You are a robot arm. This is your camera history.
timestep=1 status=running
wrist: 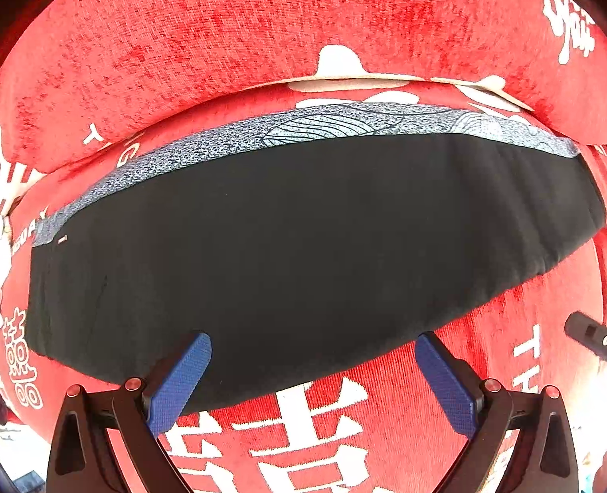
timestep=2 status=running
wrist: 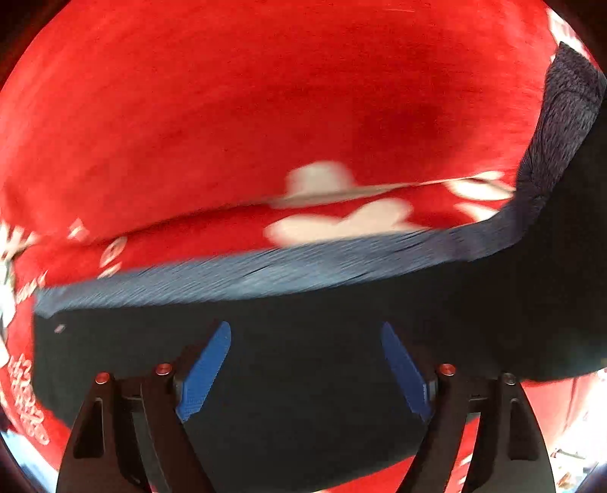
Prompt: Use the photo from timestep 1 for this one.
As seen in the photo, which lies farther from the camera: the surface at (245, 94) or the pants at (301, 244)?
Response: The surface at (245, 94).

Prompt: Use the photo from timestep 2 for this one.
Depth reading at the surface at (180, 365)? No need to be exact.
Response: 8cm.

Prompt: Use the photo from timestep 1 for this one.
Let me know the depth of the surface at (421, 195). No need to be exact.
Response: 17cm.

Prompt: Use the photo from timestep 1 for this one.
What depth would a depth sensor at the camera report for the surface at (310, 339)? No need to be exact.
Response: 15cm.

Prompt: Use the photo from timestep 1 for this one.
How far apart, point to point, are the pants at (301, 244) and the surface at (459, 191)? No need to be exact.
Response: 14cm.

